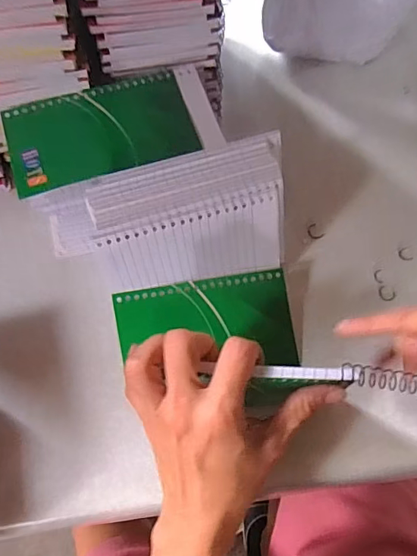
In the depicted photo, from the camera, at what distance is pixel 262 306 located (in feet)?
1.163

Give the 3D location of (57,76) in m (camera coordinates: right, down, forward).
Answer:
(-0.106, -0.139, 0.352)

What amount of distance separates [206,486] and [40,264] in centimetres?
23.1

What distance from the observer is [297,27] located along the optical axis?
444 millimetres

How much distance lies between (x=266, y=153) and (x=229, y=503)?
0.767 feet

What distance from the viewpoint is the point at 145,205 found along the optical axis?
1.062ft

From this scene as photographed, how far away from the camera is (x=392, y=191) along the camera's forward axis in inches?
16.14

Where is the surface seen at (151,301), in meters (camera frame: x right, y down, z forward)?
(-0.042, 0.019, 0.348)

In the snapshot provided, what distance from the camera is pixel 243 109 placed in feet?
1.500

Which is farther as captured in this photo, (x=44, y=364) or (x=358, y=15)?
(x=358, y=15)

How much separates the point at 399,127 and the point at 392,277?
0.493ft

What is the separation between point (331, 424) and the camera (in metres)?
0.327

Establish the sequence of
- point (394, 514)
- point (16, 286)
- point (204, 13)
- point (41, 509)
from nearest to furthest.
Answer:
point (41, 509) < point (204, 13) < point (16, 286) < point (394, 514)

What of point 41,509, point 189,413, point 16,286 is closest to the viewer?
point 189,413

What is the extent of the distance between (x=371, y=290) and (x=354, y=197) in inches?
3.46

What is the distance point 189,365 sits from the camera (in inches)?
10.14

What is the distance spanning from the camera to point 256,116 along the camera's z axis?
1.476ft

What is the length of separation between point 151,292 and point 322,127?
22.7cm

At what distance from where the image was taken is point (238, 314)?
0.353m

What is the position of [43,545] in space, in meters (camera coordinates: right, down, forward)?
(-0.367, 0.595, 0.978)

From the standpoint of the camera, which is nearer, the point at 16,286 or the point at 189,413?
the point at 189,413

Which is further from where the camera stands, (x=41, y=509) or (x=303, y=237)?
(x=303, y=237)

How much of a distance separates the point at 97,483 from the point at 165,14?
0.326m
